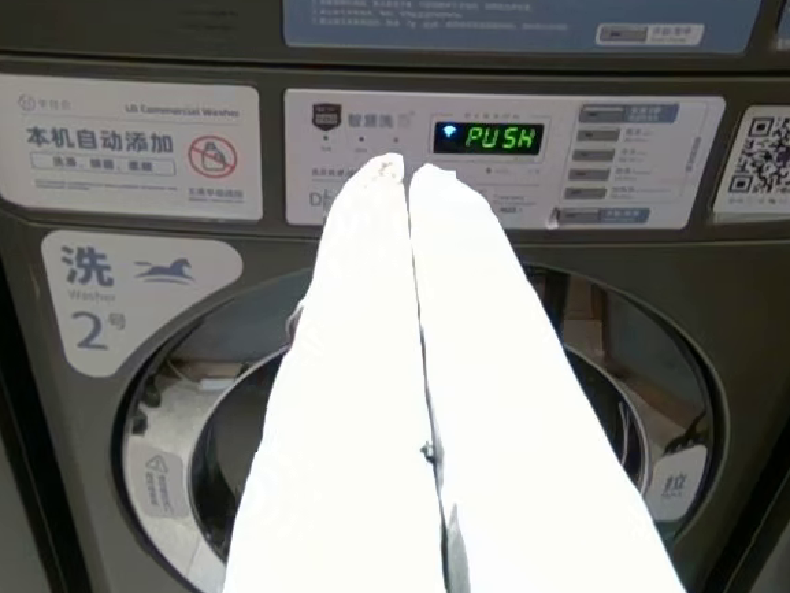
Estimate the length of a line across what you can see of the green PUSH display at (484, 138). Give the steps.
Physical span ≈ 7.0 cm
Edge pixels: (433, 137), (543, 140)
Apparent span = √((543 - 433)² + (140 - 137)²) = 110 px
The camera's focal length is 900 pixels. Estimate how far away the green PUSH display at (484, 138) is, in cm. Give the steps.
Distance = focal length · physical span / apparent span = 900 · 7.0 / 110 = 57.3 cm
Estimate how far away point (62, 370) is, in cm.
73.4
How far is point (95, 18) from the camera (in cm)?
53.4
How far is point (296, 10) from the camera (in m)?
0.523
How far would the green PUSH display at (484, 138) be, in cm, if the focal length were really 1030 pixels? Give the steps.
Distance = focal length · physical span / apparent span = 1030 · 7.0 / 110 = 65.5 cm
